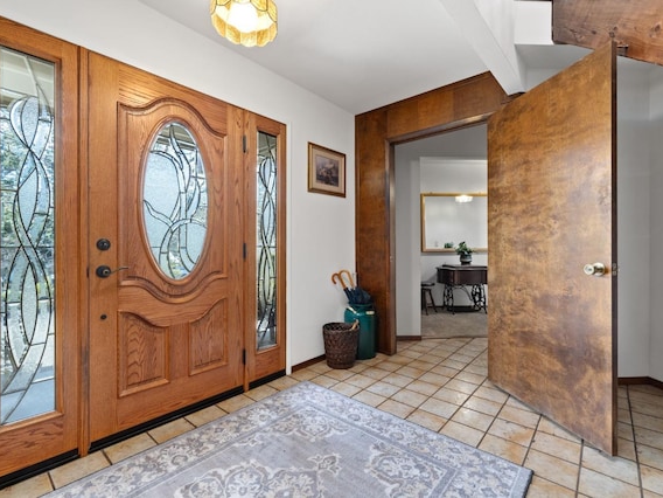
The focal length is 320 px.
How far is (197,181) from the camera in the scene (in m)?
2.22

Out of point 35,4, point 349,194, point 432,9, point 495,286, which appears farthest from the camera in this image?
point 349,194

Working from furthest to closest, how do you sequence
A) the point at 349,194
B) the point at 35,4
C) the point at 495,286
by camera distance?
the point at 349,194 > the point at 495,286 > the point at 35,4

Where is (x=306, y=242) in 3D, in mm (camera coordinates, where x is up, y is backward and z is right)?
(60, -2984, -229)

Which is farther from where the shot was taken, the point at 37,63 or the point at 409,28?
the point at 409,28

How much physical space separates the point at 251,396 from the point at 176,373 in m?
0.59

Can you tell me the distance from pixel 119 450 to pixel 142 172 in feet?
5.15

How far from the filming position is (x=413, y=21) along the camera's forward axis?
2054 mm

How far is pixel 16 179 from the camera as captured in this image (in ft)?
5.11

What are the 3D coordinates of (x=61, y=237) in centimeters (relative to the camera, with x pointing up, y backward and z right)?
(6, -167, -138)

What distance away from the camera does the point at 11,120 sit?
1540 mm

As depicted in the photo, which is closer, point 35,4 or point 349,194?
point 35,4

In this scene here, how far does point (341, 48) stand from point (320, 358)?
263cm

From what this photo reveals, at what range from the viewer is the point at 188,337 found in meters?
2.17

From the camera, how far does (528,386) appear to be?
2218mm

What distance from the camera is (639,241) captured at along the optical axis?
257cm

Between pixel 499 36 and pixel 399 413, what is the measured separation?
2387 mm

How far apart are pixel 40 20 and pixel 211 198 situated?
117cm

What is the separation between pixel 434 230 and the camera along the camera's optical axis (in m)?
5.95

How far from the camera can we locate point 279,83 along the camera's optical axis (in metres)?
2.75

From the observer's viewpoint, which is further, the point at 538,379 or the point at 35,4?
the point at 538,379

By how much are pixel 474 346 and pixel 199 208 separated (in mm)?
3249

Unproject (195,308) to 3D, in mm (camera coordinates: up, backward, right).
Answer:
(-399, -2201, -919)
